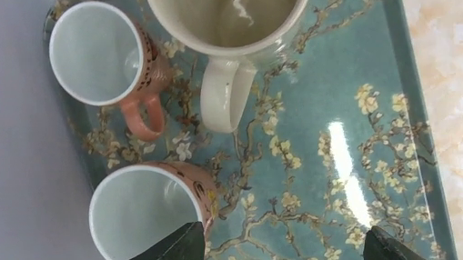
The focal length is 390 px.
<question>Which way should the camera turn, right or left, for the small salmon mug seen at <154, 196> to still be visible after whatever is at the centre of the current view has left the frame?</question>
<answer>Left.</answer>
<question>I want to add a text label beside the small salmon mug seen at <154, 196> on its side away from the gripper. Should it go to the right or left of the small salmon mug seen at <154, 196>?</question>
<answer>Left.</answer>
